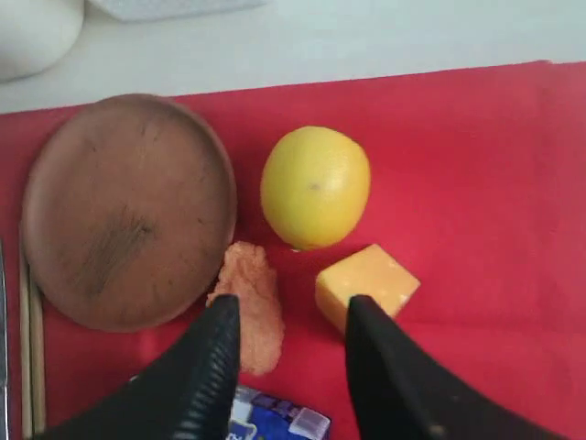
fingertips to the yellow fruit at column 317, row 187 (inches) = 4
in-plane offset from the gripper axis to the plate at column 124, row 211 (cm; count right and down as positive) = (-11, 3)
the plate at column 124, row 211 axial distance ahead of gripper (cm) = 17
